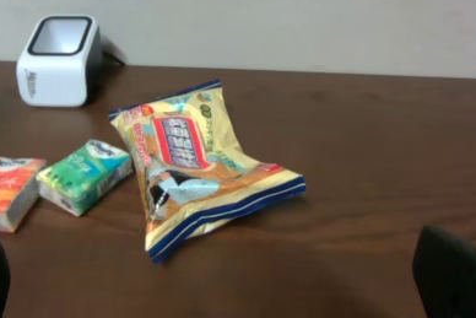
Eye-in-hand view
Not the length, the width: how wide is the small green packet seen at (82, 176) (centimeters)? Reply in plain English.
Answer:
About 4.5 centimeters across.
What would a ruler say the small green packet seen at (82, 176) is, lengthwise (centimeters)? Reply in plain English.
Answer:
It's about 7.3 centimeters long.
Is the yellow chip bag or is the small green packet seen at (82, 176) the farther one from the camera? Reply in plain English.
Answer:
I'd go with the small green packet.
